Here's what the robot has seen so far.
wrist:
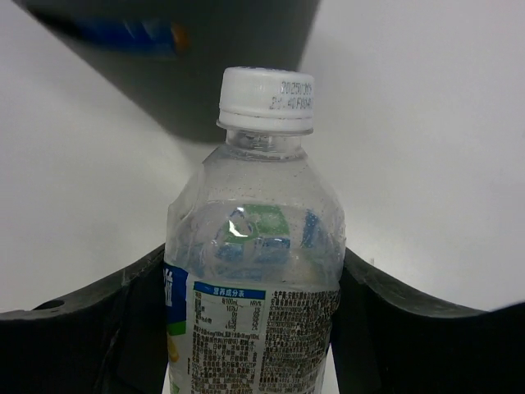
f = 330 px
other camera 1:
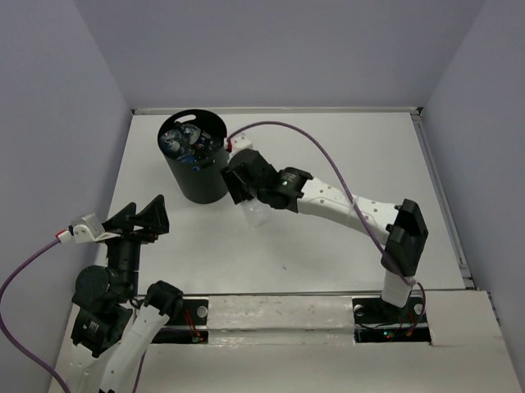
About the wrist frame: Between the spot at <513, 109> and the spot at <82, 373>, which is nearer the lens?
the spot at <82, 373>
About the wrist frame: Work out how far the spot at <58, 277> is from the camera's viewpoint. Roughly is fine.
325 millimetres
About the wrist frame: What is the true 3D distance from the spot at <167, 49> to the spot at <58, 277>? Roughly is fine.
277 millimetres
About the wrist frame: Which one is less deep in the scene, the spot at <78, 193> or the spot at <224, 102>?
the spot at <224, 102>
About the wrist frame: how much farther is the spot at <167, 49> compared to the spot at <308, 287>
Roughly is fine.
72 millimetres
